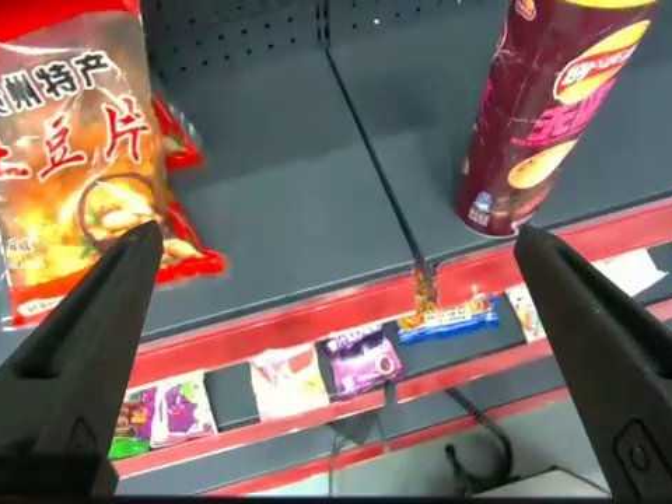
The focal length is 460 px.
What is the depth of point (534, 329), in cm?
75.1
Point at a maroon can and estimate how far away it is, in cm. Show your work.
Position in the image: (548, 114)
Endpoints: (490, 69), (586, 127)
Span in the image = sqrt((586 - 490)**2 + (127 - 69)**2) = 112 px
True span ~ 6.9 cm
Distance from the camera = focal length * true span / span in the image = 460 * 6.9 / 112 = 28.3 cm
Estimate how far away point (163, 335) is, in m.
0.364
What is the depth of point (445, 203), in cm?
39.7
